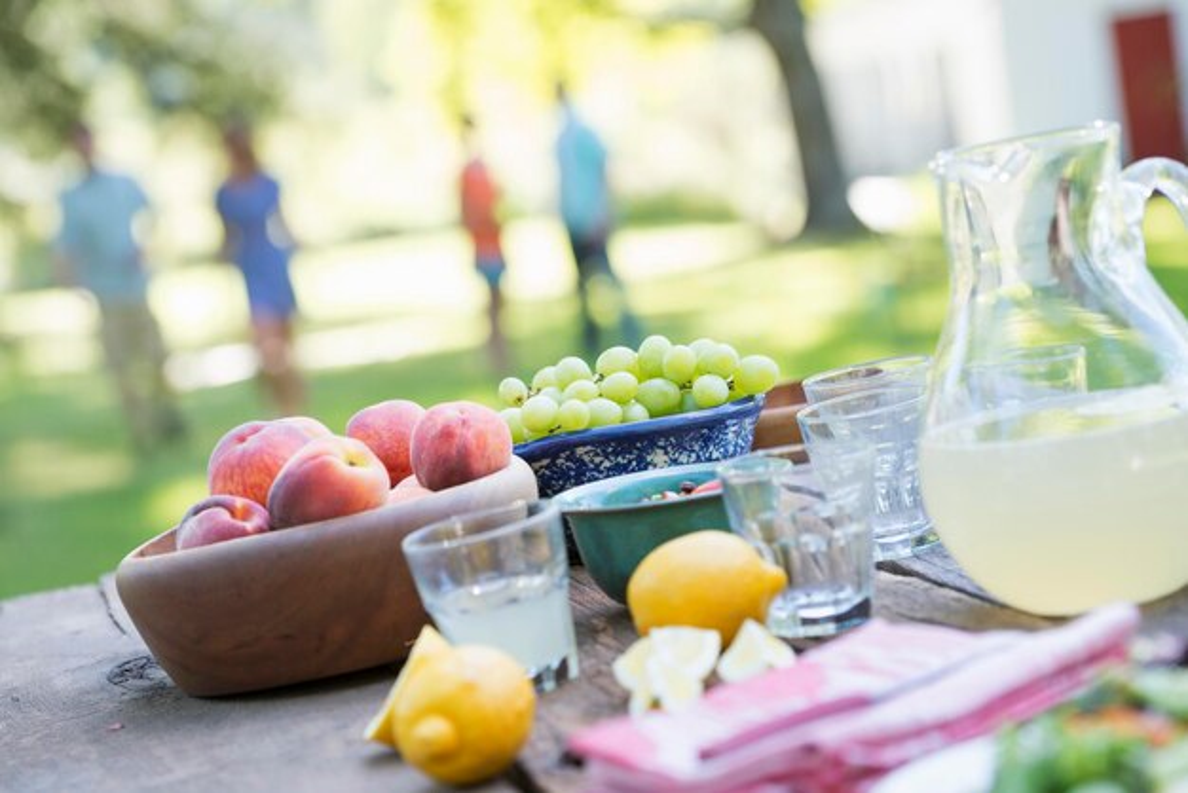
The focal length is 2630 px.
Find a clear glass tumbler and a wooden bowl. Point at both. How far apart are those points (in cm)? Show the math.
Clear glass tumbler: at (807, 534), depth ≈ 150.6 cm
Wooden bowl: at (291, 594), depth ≈ 160.9 cm
Difference across the image ≈ 31.0 cm
Depth difference = 160.9 - 150.6 = 10.3 cm
Distance = √(difference across the image² + depth difference²) = √(31.0² + 10.3²) = 32.7 cm
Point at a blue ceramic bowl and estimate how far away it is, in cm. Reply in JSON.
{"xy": [642, 446], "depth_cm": 180.4}
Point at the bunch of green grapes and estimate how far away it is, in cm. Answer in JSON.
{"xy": [632, 386], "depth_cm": 184.2}
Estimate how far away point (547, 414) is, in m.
1.813
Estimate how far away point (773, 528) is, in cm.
150.6
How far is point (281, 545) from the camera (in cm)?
159.9
